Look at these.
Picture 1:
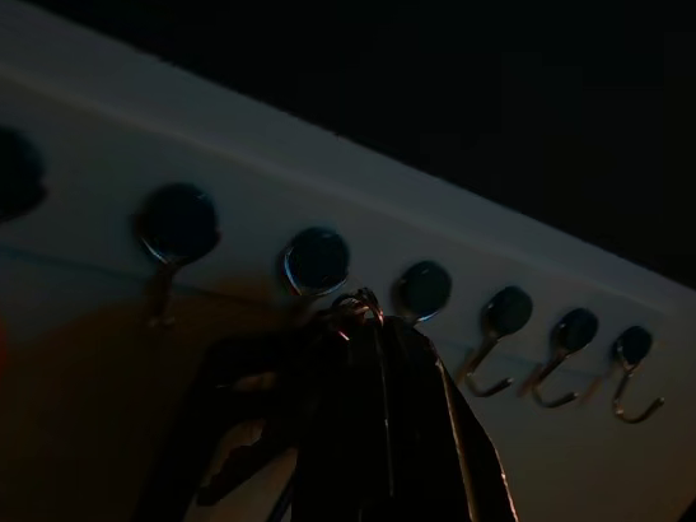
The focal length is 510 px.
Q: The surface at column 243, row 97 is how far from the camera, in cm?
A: Approx. 13.6 cm.
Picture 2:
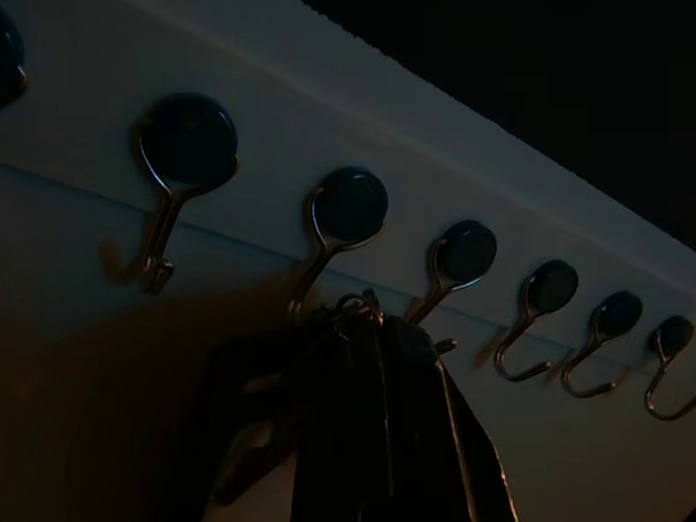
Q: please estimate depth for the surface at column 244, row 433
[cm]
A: Approx. 12.1 cm.
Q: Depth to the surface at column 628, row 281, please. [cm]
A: Approx. 19.4 cm.
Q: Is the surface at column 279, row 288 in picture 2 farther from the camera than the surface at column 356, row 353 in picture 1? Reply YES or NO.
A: YES.
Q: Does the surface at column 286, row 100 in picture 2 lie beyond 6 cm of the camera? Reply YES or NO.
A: YES.
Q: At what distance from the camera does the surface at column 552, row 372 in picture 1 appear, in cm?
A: Approx. 22.1 cm.
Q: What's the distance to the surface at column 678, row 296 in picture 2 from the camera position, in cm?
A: Approx. 21.2 cm.
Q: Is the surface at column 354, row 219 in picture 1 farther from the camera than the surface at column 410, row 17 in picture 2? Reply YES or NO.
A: YES.
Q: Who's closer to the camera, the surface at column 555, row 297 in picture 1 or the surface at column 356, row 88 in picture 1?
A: The surface at column 356, row 88 in picture 1.
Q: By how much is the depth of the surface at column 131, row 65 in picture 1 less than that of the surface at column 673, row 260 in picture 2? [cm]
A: 8.0 cm.
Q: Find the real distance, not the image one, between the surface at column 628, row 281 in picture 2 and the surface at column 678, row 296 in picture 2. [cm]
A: Approx. 3.6 cm.
